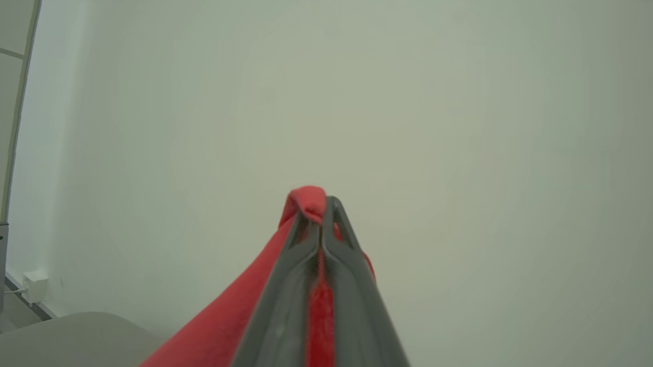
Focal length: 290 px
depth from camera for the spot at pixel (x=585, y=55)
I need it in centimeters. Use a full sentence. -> From the look of it, the spot at pixel (x=585, y=55) is 43.4 centimetres from the camera.
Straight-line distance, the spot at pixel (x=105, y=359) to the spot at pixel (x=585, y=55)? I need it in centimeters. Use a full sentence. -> The spot at pixel (x=585, y=55) lies at a distance from the spot at pixel (x=105, y=359) of about 92.7 centimetres.
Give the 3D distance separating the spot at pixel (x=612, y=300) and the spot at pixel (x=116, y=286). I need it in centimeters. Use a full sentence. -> The Euclidean distance from the spot at pixel (x=612, y=300) to the spot at pixel (x=116, y=286) measures 112.6 centimetres.
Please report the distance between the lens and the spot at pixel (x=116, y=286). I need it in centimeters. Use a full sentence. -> The spot at pixel (x=116, y=286) lies at roughly 81.4 centimetres from the camera.
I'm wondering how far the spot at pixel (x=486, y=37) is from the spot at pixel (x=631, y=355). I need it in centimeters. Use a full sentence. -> The distance of the spot at pixel (x=631, y=355) from the spot at pixel (x=486, y=37) is about 54.5 centimetres.
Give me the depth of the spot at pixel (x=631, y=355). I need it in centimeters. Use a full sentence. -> The camera is separated from the spot at pixel (x=631, y=355) by 36.8 centimetres.
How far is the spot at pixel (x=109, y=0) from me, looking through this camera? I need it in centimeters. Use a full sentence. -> The spot at pixel (x=109, y=0) sits 87.7 centimetres from the camera.
